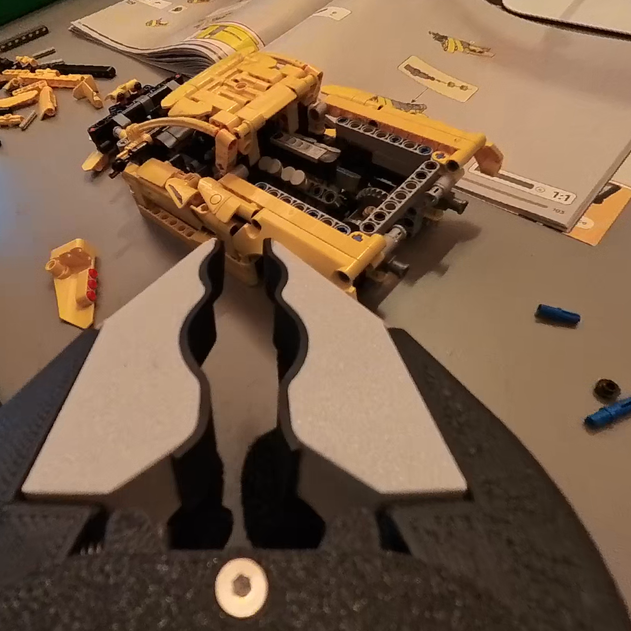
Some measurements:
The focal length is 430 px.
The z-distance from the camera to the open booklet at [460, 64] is 0.322 meters.
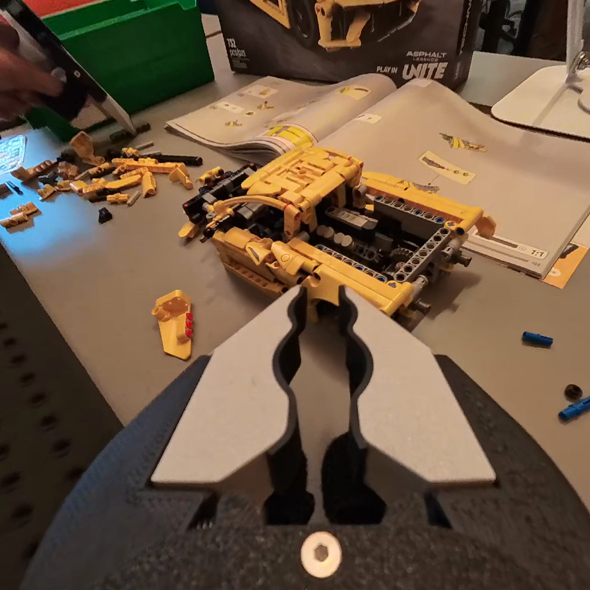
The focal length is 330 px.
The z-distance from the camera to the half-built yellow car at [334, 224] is 0.237 meters.
